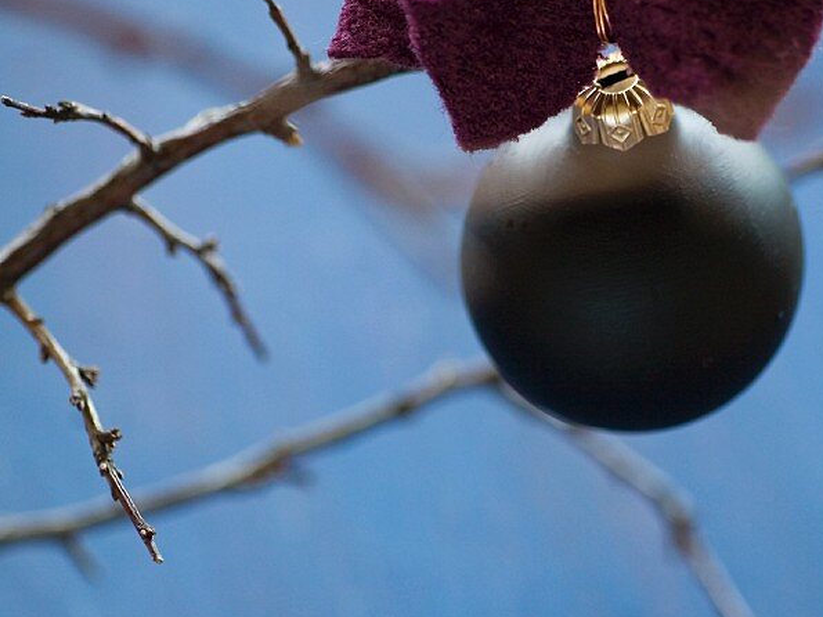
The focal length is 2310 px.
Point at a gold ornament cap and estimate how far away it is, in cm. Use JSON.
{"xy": [618, 107], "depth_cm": 41.7}
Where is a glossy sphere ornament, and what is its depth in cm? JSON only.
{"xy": [632, 273], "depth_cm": 41.7}
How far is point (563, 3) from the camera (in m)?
0.392
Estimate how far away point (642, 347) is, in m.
0.421
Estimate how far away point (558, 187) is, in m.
0.420
